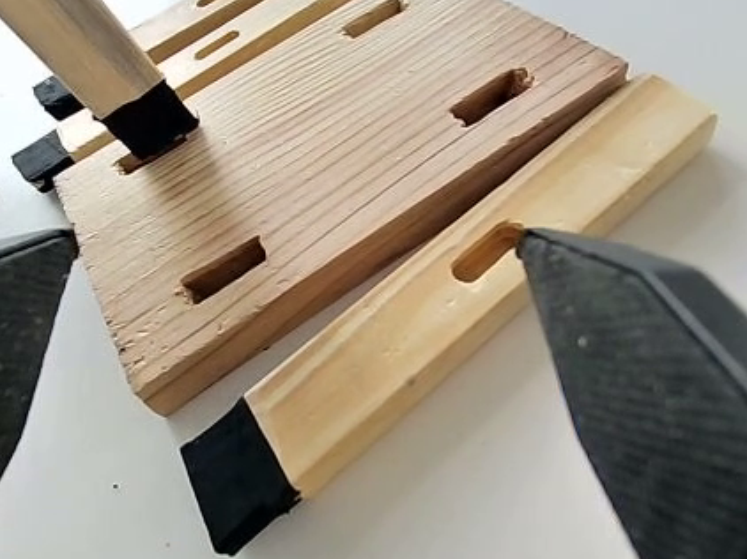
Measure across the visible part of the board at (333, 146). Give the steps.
Physical size ≈ 22.9 cm
Edge pixels: (101, 303), (529, 14)
Size in the image = √((529 − 101)² + (303 − 14)²) = 516 px
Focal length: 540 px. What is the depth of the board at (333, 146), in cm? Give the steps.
Distance = focal length × physical size ÷ size in the image = 540 × 22.9 ÷ 516 = 24.0 cm
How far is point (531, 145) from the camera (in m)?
0.22
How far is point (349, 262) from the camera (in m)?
0.21
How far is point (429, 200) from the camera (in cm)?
21.0
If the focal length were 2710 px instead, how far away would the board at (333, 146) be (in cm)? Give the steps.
Distance = focal length × physical size ÷ size in the image = 2710 × 22.9 ÷ 516 = 120.3 cm
